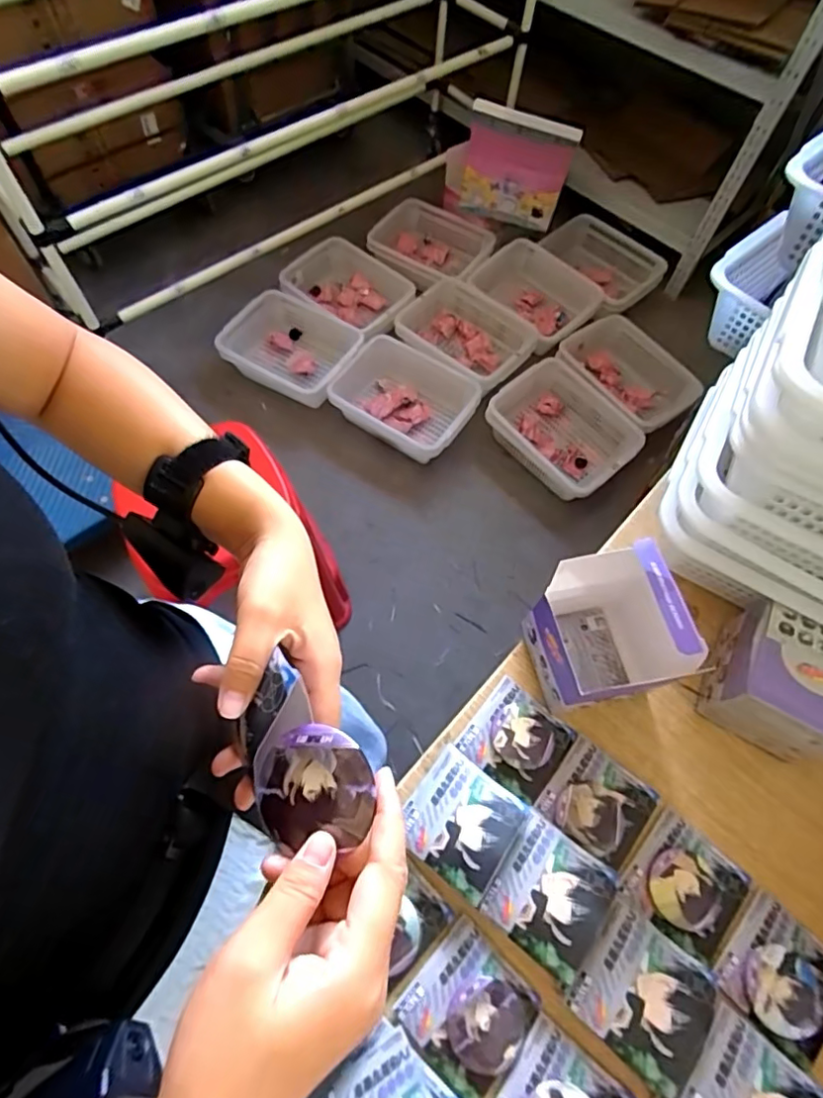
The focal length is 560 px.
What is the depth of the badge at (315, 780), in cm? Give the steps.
Opposite edges: (298, 726), (298, 852)
Actual span ~ 5.6 cm
Apparent span = 852 - 726 = 126 px
Distance = focal length * actual span / apparent span = 560 * 5.6 / 126 = 24.9 cm
